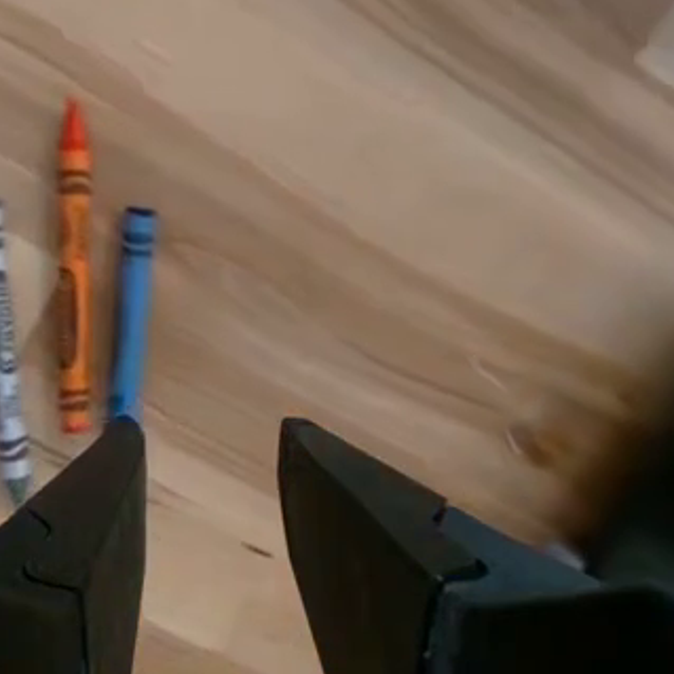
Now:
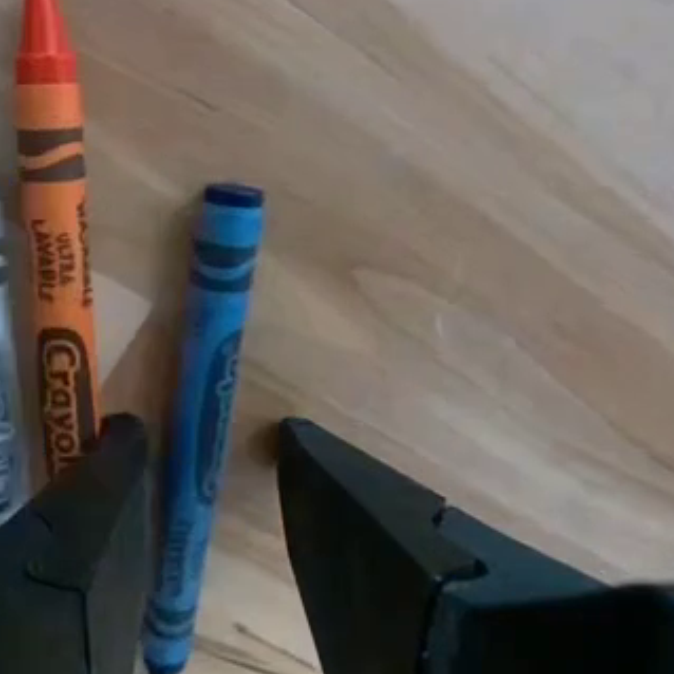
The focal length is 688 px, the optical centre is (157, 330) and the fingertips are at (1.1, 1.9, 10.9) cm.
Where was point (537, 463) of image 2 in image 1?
[299, 360]
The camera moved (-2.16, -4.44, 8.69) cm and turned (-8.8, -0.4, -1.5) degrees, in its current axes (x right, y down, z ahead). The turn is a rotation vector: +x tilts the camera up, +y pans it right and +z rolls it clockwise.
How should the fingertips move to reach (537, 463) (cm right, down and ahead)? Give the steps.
In image 1: (299, 360)
Lens distortion: small
With the camera's turn undone = (299, 360) rotated by (8.8, 0.4, 1.5) degrees = (305, 258)
Shift in x = 305 - 537 = -232 px
Pixels from centre = 305 - 157 = 148 px
Depth = (focal length * move right - pixels from centre * move ahead) / shift = (688 * (-2.16) - 148 * 8.69) / (-232) = (-1486.08 - 1286.12) / (-232) = -2772.2 / (-232) = 11.9 cm
Right of the camera = (x - centre x) * depth / focal length = (537 - 157) * 11.9 / 688 = 6.6 cm
Down from the camera = (y - centre y) * depth / focal length = (463 - 330) * 11.9 / 688 = 2.3 cm
From the fingertips = (right, down, depth) - fingertips = (6.6, 2.3, 11.9) - (1.1, 1.9, 10.9) = (5.5, 0.4, 1.0) cm
Between the fingers? no
